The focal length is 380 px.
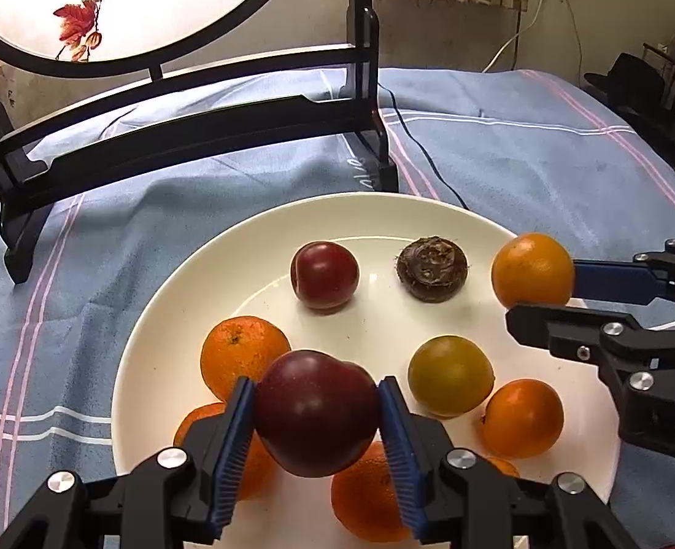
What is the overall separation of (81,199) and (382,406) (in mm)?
351

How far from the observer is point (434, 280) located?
0.693 feet

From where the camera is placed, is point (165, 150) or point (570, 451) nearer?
point (570, 451)

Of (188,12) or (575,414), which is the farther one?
(188,12)

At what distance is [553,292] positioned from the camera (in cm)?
13.2

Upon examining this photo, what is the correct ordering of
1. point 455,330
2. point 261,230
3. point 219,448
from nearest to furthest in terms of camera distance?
point 219,448, point 455,330, point 261,230

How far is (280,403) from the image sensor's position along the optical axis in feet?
0.33

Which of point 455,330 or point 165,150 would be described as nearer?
point 455,330

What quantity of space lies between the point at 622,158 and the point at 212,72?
0.47 metres

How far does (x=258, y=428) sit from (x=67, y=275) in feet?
0.78

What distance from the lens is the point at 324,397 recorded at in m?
0.10

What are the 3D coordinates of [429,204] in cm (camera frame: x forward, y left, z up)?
(24.1, -6.1, 4.6)

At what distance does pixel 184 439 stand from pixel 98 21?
0.952 feet

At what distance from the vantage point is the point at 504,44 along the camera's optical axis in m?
0.88

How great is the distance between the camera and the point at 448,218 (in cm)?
23.7

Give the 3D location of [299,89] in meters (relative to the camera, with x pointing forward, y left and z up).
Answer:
(0.435, 0.045, 0.234)

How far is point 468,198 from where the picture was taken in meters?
0.30

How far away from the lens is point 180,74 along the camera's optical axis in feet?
0.81

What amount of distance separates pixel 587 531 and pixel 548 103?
579mm

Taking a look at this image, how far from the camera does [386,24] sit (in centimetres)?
82.7

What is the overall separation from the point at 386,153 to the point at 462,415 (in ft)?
0.69

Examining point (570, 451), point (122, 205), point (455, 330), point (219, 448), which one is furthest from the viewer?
point (122, 205)

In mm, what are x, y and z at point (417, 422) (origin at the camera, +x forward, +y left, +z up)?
(93, -22, -39)
